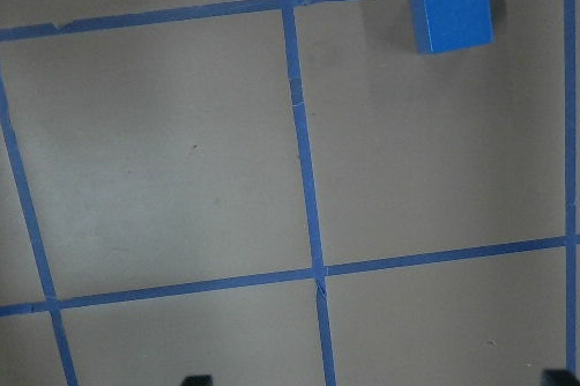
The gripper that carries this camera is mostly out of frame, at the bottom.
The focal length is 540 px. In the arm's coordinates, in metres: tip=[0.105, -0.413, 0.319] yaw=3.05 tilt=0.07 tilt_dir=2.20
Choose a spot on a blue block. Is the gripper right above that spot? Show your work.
Blue block: pixel (451, 12)
Where the gripper would land: (330, 195)
Offset right in the picture ≈ 0.091 m
Offset up in the picture ≈ 0.148 m
Picture right, in the arm's axes = (cos(yaw), sin(yaw)) = (cos(3.05), sin(3.05)) = (-0.996, 0.091)
Picture up, in the arm's axes = (-sin(yaw), cos(yaw)) = (-0.091, -0.996)
Move = offset right × picture right + offset up × picture up = 0.091 × (-0.996, 0.091) + 0.148 × (-0.091, -0.996) = (-0.104, -0.139) m
Target = tip + move = (0.105, -0.413) + (-0.104, -0.139) = (0.001, -0.552) m
Length of the move = √((-0.104)² + (-0.139)²) = 0.174 m
Lined up (within 0.02 m)? 0.174 ≥ 0.02, so no
